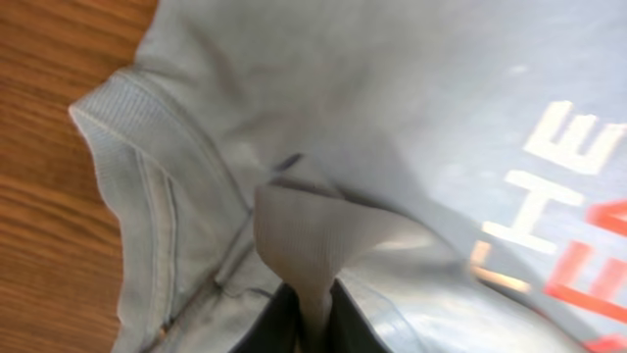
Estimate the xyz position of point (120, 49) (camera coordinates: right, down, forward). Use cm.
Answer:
(-7.2, -4.8, 11.7)

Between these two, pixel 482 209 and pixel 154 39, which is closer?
pixel 154 39

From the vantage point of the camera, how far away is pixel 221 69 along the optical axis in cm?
11.8

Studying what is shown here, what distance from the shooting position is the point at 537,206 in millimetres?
141

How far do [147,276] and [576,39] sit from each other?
0.663ft

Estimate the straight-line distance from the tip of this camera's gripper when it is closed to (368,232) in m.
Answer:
0.05

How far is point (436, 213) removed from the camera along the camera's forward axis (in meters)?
0.14

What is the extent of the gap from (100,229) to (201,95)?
0.08 m

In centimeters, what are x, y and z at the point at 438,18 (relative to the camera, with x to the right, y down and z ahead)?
(4.6, -5.8, 11.6)

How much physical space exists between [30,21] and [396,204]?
155 millimetres

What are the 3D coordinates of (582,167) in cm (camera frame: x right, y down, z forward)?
(11.6, -0.4, 13.6)

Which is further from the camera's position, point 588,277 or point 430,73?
point 588,277

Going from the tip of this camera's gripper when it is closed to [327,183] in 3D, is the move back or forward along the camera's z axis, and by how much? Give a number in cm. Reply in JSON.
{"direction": "forward", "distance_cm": 3.8}

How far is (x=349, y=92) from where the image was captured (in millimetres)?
123

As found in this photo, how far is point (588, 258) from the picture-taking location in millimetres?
150

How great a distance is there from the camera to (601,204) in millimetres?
142

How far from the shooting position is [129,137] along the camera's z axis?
11.9 cm

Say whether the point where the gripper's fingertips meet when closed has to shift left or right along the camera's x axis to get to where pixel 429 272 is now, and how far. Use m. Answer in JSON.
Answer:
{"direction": "right", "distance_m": 0.054}

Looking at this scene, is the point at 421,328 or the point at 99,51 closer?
the point at 99,51

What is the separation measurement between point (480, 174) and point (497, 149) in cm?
1.2

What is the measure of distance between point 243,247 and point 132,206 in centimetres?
4.9

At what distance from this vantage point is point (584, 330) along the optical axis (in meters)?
0.16

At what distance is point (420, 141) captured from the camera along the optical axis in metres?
0.13

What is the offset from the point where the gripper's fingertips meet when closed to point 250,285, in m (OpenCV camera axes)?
(-0.028, 0.015, 0.048)

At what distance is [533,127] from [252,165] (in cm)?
11.7
